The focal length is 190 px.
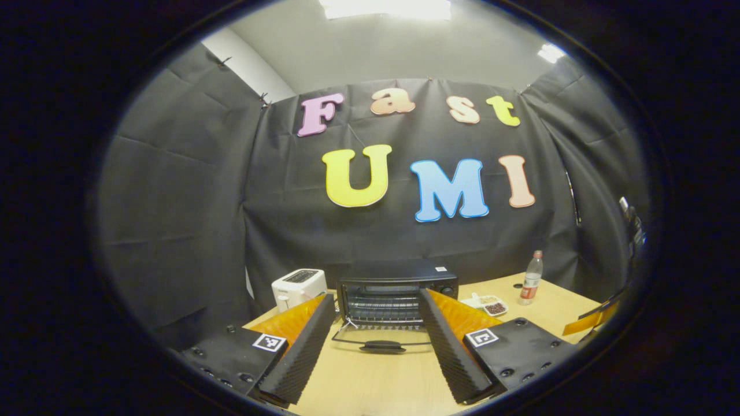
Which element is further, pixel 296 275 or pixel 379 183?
pixel 379 183

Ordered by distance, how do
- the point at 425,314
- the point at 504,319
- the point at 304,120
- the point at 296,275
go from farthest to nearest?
1. the point at 304,120
2. the point at 296,275
3. the point at 504,319
4. the point at 425,314

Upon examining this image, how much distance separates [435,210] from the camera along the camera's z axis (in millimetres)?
798

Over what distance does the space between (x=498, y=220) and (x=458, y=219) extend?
0.718 ft

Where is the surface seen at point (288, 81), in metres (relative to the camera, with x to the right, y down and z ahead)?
(-1.256, -2.275, 1.928)

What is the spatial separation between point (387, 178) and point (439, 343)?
81.2 cm

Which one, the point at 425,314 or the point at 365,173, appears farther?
the point at 365,173

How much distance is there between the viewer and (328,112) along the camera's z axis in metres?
0.955

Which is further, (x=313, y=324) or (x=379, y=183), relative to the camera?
(x=379, y=183)

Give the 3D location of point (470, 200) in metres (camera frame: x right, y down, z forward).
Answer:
(0.467, -0.061, 0.775)

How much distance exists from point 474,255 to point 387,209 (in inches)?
19.13

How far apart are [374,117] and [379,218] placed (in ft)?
2.051

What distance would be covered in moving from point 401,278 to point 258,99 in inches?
62.75

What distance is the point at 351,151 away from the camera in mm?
878

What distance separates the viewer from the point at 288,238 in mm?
890

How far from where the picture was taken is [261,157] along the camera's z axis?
0.967 metres

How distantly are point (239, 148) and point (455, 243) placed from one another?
132.6 cm

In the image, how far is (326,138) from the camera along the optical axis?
0.924m

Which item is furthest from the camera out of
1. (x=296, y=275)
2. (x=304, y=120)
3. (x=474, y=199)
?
(x=304, y=120)

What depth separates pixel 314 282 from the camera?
1.967 ft

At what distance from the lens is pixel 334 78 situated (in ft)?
6.447

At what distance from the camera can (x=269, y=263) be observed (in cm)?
89.8

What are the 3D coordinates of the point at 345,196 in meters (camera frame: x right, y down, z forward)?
(-0.117, -0.085, 0.855)
